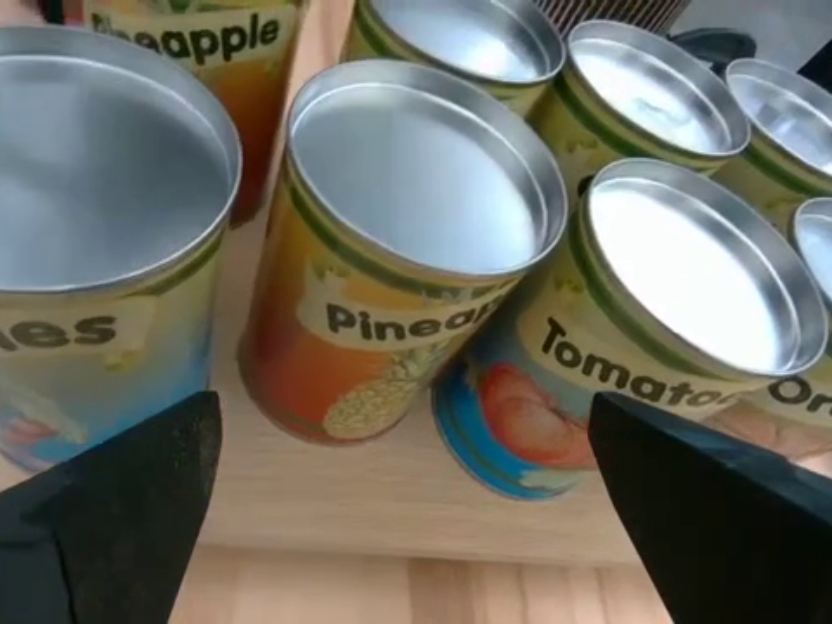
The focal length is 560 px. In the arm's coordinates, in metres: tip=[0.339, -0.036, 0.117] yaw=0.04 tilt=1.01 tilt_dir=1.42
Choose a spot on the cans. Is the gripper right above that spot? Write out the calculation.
Cans: pixel (401, 243)
Spot straight below the gripper: (319, 522)
Gap right in the picture ≈ -0.008 m, ignoring height (the point only appears right of the landing spot because of the viewpoint)
Gap up in the picture ≈ 0.028 m
Picture right, in the arm's axes = (cos(yaw), sin(yaw)) = (cos(0.04), sin(0.04)) = (0.999, 0.040)
Picture up, in the arm's axes = (-sin(yaw), cos(yaw)) = (-0.040, 0.999)
Move = gap right × picture right + gap up × picture up = -0.008 × (0.999, 0.040) + 0.028 × (-0.040, 0.999) = (-0.009, 0.028) m
Goal = tip + move = (0.339, -0.036) + (-0.009, 0.028) = (0.330, -0.008) m
Length of the move = √((-0.009)² + 0.028²) = 0.029 m
Lined up (within 0.02 m)? 0.029 ≥ 0.02, so no
